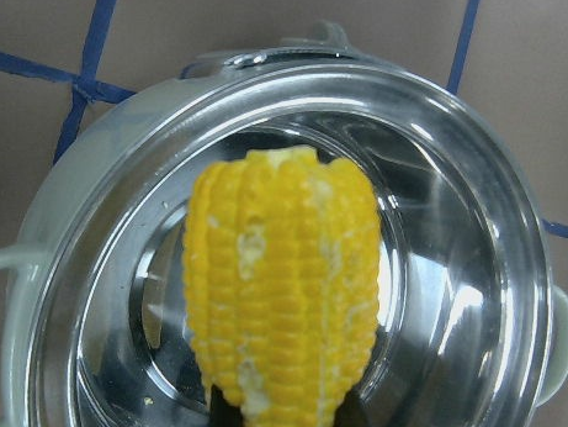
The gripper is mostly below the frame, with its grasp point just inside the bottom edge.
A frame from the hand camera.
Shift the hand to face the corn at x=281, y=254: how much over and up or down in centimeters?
Needs 0.2 centimeters to the left and 5.0 centimeters up to point at the corn.
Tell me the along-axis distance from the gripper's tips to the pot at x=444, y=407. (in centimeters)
Roughly 13.6 centimeters ahead of the tips.
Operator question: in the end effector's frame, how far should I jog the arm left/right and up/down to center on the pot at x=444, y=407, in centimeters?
The sideways and vertical offset from the gripper's axis to the pot at x=444, y=407 is 9.6 centimeters to the right and 6.1 centimeters down.
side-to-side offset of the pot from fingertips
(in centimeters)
Close to 9.6 centimeters to the right.
